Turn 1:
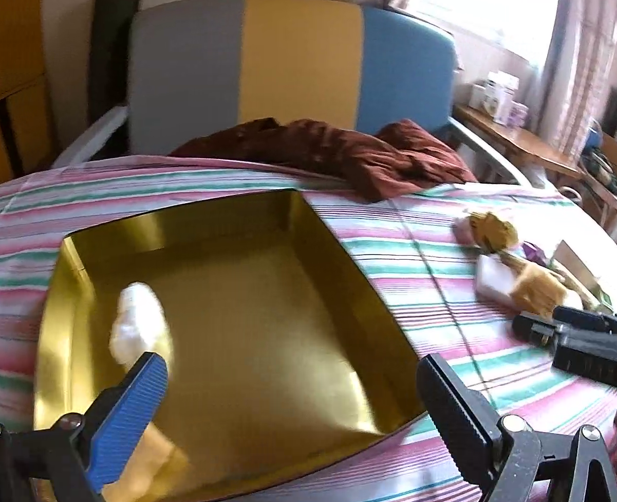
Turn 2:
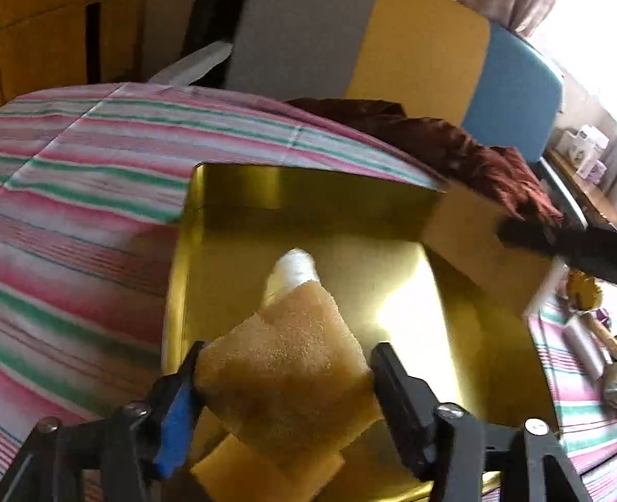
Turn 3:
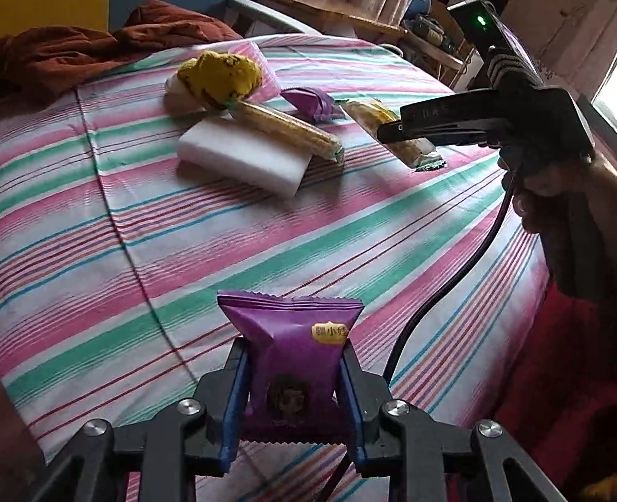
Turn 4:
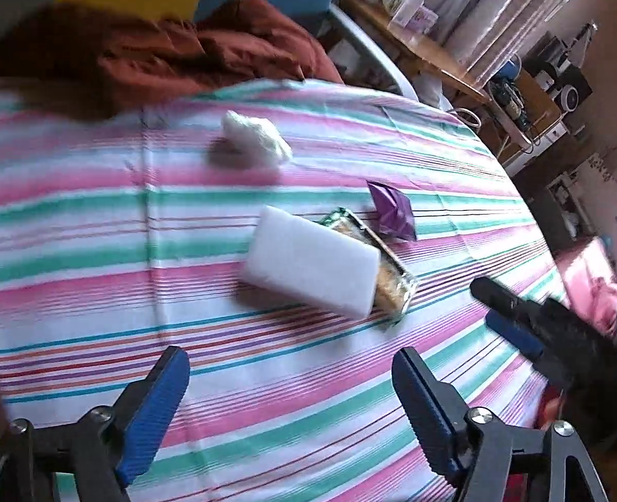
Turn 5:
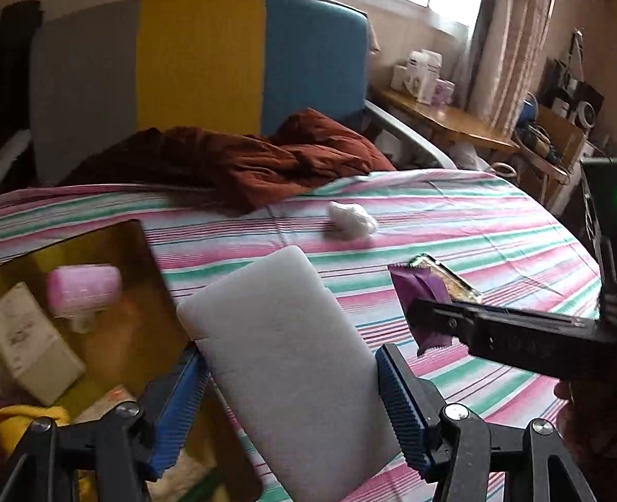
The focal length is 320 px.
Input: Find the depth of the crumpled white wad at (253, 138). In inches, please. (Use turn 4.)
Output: In camera coordinates, the crumpled white wad at (253, 138) has a depth of 10.1 inches.
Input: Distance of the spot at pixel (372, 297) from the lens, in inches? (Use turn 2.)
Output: The spot at pixel (372, 297) lies at roughly 10.5 inches from the camera.
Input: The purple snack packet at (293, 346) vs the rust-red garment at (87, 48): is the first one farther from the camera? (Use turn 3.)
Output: No.
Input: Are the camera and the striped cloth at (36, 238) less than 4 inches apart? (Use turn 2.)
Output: No.
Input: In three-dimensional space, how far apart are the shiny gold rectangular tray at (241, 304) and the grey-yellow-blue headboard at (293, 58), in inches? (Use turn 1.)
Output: The 3D distance between the shiny gold rectangular tray at (241, 304) and the grey-yellow-blue headboard at (293, 58) comes to 33.4 inches.
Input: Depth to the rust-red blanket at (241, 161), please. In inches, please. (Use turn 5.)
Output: The camera depth at the rust-red blanket at (241, 161) is 16.0 inches.
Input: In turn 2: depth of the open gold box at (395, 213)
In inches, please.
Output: The camera is separated from the open gold box at (395, 213) by 13.2 inches.
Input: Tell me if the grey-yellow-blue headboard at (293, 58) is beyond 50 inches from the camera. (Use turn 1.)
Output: No.
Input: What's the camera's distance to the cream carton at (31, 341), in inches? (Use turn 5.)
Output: Relative to the camera, the cream carton at (31, 341) sits at a depth of 6.4 inches.
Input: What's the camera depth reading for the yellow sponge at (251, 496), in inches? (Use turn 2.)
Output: The yellow sponge at (251, 496) is at a depth of 4.2 inches.
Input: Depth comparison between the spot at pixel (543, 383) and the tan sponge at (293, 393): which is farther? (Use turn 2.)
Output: For the spot at pixel (543, 383) versus the tan sponge at (293, 393), the deeper object is the spot at pixel (543, 383).
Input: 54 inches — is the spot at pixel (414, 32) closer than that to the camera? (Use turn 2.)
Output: Yes.
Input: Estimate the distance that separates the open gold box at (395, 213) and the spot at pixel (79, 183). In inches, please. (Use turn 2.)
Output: The open gold box at (395, 213) and the spot at pixel (79, 183) sit about 13.8 inches from each other.
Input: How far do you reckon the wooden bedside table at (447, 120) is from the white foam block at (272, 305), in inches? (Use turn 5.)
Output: The real-world distance between the wooden bedside table at (447, 120) and the white foam block at (272, 305) is approximately 47.3 inches.
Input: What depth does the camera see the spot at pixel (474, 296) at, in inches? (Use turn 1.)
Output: The camera sees the spot at pixel (474, 296) at a depth of 13.5 inches.
